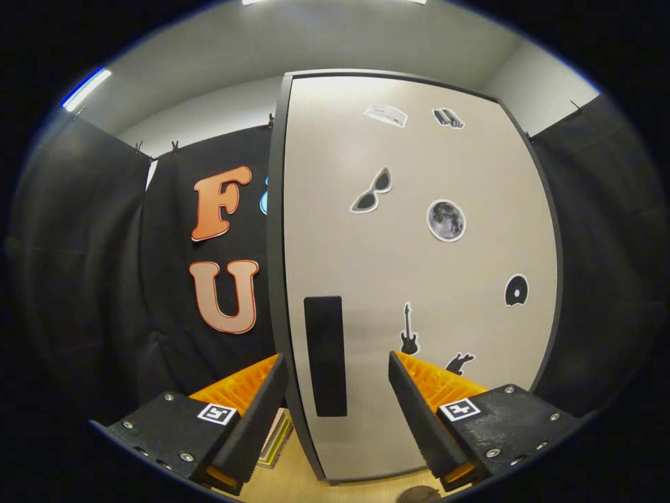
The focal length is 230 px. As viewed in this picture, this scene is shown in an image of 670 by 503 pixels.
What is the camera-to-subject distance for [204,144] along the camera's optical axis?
0.88 metres

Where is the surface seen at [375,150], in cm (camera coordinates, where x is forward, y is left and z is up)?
(21.1, -4.1, 11.9)

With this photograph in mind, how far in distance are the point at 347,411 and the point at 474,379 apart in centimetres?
14.9

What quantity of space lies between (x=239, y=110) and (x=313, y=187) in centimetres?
132.2

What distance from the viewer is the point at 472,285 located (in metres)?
0.20

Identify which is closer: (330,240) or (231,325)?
(330,240)

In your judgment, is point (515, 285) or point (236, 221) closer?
point (515, 285)

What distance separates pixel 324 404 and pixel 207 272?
0.74m

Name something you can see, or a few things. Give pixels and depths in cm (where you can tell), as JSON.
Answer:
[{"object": "moon", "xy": [446, 220], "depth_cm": 20.2}, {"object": "record", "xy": [516, 290], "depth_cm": 19.2}, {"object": "strip light", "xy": [86, 89]}, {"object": "wooden floor", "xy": [301, 482]}, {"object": "dark vertical handle", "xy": [325, 355], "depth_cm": 19.1}, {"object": "black booth cloth", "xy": [91, 279]}]

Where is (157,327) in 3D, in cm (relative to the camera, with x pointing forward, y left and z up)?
(69.8, 75.7, -36.1)

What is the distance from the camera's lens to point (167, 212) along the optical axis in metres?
0.82

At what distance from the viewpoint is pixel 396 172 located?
20.8 cm

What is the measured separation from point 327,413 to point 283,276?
0.573ft

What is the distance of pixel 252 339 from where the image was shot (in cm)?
70.1

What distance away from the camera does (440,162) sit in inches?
8.21

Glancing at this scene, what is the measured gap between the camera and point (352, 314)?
0.639ft

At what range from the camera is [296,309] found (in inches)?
7.72

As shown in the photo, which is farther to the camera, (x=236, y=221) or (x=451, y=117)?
(x=236, y=221)
